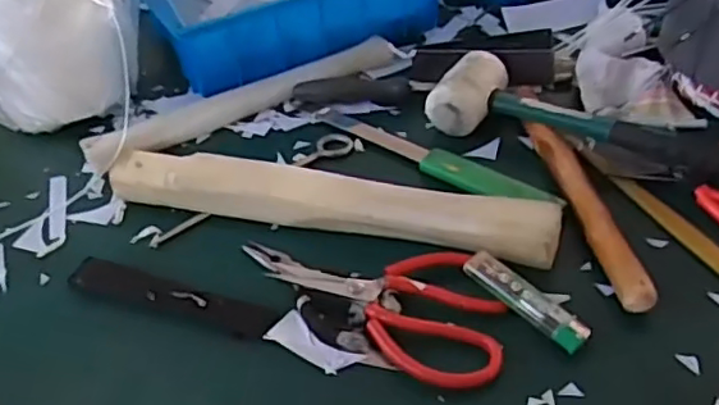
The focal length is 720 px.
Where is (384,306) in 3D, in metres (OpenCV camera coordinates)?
(0.016, 0.066, 0.459)

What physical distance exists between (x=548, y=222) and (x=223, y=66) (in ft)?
1.091

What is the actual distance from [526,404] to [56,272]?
33.7cm

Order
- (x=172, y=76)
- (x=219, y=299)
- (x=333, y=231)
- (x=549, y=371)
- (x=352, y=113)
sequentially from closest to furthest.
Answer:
(x=549, y=371), (x=219, y=299), (x=333, y=231), (x=352, y=113), (x=172, y=76)

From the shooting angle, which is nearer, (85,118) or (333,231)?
(333,231)

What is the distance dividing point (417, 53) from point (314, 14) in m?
0.102

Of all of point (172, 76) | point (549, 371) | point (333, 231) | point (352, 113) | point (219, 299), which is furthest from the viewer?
point (172, 76)

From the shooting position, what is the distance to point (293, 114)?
646 mm

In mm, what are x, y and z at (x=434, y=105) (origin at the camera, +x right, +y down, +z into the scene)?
(61, -78, 583)

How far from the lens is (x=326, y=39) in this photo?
68.2cm

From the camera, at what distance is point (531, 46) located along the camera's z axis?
642 mm

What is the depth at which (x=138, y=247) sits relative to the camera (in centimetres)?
52.7

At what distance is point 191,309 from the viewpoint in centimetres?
47.0

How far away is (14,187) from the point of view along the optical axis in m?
0.600

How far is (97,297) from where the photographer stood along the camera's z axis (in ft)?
1.598

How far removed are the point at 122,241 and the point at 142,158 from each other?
0.213 feet

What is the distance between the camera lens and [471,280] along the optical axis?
1.511 feet

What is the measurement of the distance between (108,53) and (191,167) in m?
0.167

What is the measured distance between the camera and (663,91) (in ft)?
1.969

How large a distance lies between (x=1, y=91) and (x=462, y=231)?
0.422 m

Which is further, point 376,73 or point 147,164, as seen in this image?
point 376,73

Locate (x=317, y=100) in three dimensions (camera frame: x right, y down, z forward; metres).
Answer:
(-0.038, -0.093, 0.656)

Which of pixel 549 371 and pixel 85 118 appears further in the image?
pixel 85 118
